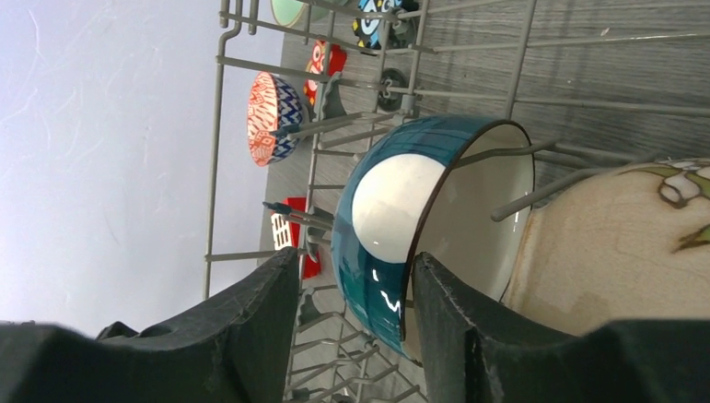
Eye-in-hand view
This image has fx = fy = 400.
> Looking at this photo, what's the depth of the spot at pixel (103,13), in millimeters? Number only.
535
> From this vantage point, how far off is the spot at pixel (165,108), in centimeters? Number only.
61.6
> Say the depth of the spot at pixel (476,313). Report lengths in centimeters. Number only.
8.3
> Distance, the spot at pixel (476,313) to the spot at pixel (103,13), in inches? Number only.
25.2
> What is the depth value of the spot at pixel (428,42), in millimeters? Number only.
323
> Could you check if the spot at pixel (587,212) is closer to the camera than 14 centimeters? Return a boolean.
true
